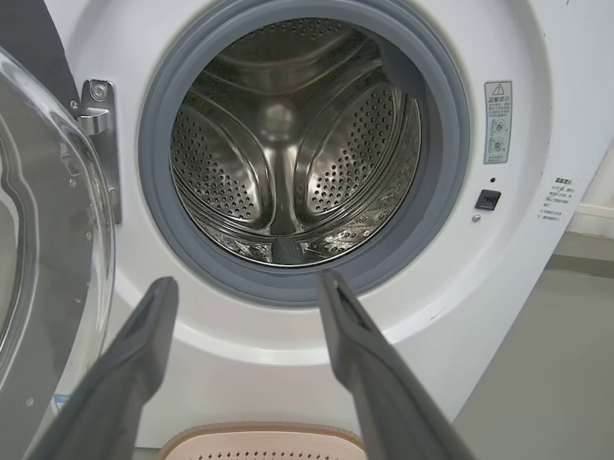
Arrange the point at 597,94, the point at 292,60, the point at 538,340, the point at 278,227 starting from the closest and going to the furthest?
the point at 597,94, the point at 292,60, the point at 278,227, the point at 538,340

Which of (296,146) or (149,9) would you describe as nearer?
(149,9)

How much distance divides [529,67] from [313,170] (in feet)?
1.311

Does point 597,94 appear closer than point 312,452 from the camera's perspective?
Yes

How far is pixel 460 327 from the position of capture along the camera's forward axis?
1.482 feet

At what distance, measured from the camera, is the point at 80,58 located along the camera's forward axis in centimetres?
26.6

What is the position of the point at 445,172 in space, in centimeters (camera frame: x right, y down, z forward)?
(13.5, -5.7, 37.4)

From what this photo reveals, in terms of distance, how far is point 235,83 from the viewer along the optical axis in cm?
58.8

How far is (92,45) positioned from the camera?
0.266m

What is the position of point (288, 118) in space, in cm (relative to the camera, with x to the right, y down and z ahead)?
(-3.2, -19.6, 63.3)

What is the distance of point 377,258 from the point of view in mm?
425

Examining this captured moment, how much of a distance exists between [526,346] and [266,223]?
0.708m

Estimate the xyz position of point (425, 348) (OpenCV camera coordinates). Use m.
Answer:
(0.140, 0.143, 0.460)

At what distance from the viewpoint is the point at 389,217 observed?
1.501 ft

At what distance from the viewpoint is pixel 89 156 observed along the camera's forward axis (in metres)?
0.163

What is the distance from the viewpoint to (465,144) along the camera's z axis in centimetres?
36.3

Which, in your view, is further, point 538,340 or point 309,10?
point 538,340

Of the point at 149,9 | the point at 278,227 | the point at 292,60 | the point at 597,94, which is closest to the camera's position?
the point at 149,9

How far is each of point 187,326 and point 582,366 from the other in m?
0.946

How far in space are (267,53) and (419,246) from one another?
0.381 metres

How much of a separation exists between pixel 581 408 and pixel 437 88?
0.795 metres

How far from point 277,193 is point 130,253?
0.374m

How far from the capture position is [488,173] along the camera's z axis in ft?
1.259
